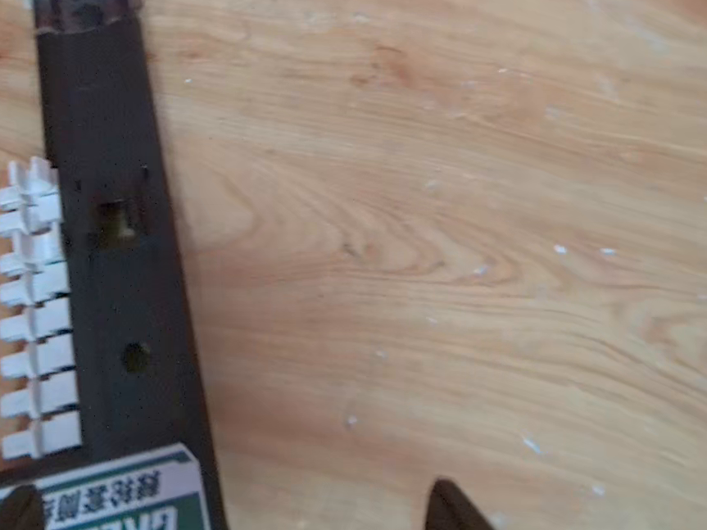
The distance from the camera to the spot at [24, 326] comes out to 0.17 m.
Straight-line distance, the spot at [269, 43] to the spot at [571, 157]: 0.13 m.
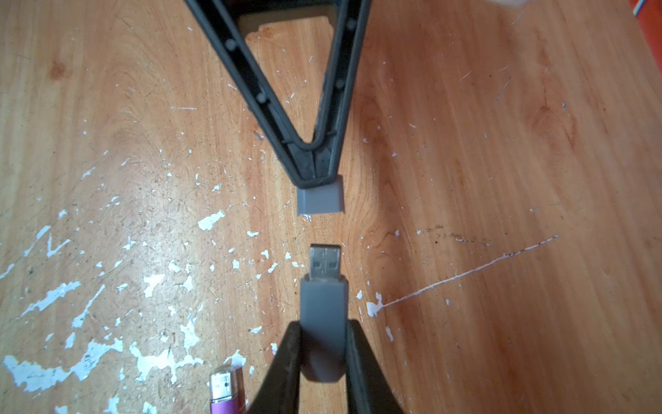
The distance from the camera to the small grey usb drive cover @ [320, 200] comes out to 0.09 m.
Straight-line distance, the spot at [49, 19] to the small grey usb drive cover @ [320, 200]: 0.31 m.
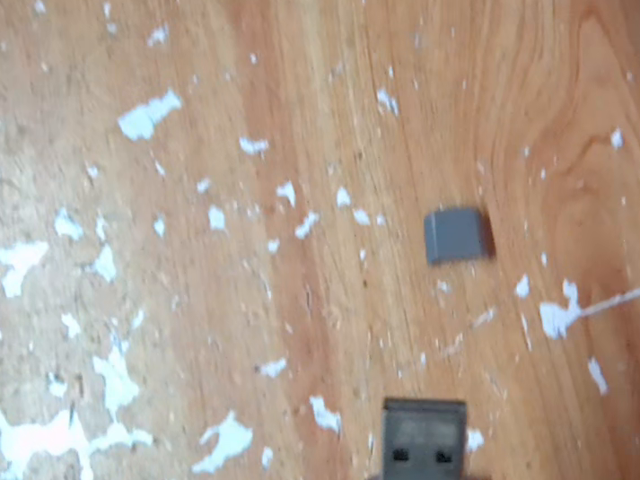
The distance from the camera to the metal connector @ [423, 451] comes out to 0.09 m.
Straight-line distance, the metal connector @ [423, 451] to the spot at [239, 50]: 0.15 m.
